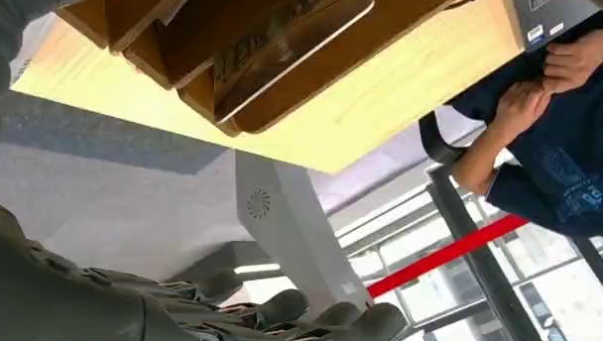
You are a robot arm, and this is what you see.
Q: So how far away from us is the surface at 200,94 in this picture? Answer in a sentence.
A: The depth is 6.5 inches.
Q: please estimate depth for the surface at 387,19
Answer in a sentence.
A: The camera is 5.7 inches from the surface at 387,19.
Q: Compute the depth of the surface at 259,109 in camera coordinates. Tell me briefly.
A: 6.6 inches from the camera.
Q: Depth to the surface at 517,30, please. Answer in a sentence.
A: It's roughly 16.8 inches from the lens.
